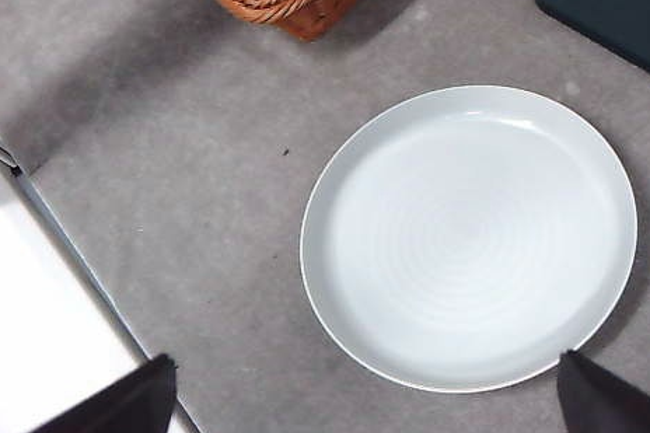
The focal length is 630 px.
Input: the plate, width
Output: 18.4 cm.
